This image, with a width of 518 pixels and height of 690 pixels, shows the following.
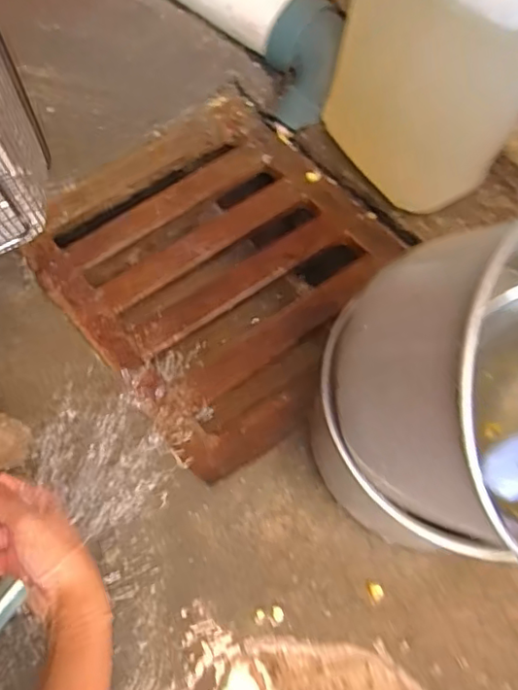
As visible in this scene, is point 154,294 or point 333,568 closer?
point 333,568

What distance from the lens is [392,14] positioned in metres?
0.59

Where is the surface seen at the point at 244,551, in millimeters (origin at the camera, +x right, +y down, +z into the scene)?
(-14, 185, 518)

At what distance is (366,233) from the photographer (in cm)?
71.8

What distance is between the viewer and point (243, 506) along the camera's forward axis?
53.7 centimetres

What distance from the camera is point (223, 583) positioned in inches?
19.79

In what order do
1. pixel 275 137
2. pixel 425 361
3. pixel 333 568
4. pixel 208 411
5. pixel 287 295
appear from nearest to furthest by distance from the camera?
pixel 425 361
pixel 333 568
pixel 208 411
pixel 287 295
pixel 275 137

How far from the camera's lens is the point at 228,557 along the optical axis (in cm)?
51.3

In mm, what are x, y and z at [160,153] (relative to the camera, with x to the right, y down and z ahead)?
(-127, -241, 752)

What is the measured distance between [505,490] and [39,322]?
1.514ft

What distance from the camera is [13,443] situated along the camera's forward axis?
534mm

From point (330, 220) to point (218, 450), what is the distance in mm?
310

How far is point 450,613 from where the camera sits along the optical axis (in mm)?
513

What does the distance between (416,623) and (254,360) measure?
0.29 m

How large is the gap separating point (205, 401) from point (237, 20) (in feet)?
1.69

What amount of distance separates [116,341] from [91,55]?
1.455 ft

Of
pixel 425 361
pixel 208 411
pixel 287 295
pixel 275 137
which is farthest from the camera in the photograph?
pixel 275 137

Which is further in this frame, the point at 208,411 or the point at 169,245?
the point at 169,245

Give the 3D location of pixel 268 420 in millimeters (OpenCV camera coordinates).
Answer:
(7, 76, 584)

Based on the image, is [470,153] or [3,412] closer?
[3,412]

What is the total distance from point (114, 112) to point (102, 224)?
16.3 cm

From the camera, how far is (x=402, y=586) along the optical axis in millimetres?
517

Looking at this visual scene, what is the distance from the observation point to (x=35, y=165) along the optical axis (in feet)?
1.41
